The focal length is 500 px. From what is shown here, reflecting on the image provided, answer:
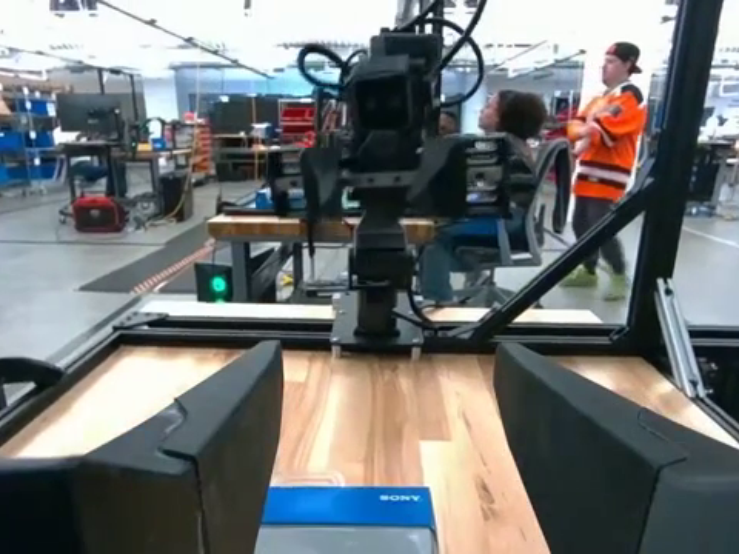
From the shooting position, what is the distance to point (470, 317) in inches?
29.19

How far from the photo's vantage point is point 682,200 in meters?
0.61

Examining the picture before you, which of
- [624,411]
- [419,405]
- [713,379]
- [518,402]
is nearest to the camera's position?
[624,411]

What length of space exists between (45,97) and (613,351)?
6.04 meters

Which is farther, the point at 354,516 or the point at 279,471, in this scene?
the point at 279,471

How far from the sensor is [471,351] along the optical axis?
2.240ft

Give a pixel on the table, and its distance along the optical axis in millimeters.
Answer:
(462, 393), 584 millimeters

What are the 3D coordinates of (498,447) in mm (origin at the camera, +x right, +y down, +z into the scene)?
(124, 165, 484)

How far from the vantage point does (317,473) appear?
44.5 centimetres

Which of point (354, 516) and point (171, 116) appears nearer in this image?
point (354, 516)

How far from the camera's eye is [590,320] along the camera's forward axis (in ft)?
2.54

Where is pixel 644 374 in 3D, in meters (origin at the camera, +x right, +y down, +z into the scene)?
(0.345, 0.123, 0.629)

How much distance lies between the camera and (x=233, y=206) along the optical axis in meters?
1.89

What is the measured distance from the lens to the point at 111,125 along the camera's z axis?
503.2 cm

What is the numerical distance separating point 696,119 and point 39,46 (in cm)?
594.7

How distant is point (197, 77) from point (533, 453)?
18.449 ft

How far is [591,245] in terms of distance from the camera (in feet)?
2.08

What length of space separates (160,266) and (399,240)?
3748mm
